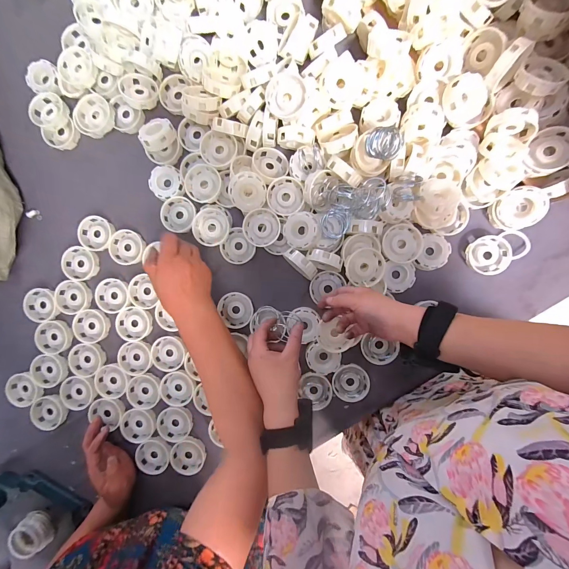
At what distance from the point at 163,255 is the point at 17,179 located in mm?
392

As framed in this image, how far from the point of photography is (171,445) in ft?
1.71

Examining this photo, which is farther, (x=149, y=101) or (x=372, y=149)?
(x=149, y=101)

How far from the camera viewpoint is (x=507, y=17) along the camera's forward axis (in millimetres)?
394

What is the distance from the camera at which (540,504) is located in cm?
16.5

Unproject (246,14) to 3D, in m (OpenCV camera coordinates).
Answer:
(-0.061, -0.434, 0.458)

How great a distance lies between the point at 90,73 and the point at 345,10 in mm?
430

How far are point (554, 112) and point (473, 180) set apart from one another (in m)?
0.12

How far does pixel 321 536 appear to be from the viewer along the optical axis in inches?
12.01

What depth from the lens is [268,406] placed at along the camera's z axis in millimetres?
361

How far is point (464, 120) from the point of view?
432mm

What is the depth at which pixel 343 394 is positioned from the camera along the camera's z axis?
486 mm

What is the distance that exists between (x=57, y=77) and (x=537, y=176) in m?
0.80

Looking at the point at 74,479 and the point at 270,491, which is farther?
the point at 74,479

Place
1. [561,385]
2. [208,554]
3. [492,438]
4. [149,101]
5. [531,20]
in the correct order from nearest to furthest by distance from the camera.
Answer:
[492,438] < [561,385] < [208,554] < [531,20] < [149,101]

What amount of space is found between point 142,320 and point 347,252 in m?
0.38

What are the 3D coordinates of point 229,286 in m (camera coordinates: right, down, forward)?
(-0.096, 0.003, 0.503)

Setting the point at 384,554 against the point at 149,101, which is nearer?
the point at 384,554

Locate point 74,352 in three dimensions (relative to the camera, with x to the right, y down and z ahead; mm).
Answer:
(-385, 125, 522)

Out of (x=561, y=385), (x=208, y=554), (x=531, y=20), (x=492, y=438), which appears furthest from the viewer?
(x=531, y=20)

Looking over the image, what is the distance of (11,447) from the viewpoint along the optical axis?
53.7 cm

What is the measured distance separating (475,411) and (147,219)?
54.2cm

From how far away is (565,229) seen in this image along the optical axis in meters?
0.44
